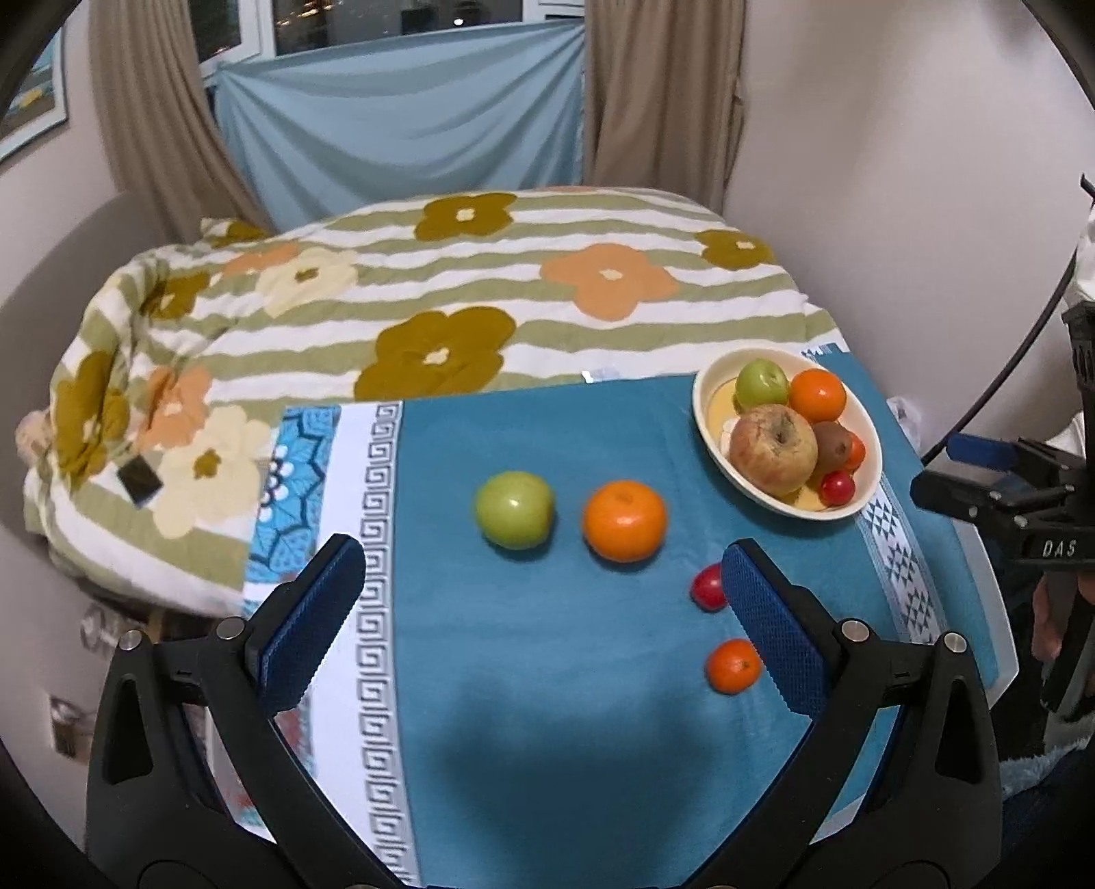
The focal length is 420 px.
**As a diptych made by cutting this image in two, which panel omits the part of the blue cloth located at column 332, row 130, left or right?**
Right

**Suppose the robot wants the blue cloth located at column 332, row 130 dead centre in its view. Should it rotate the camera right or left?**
Left

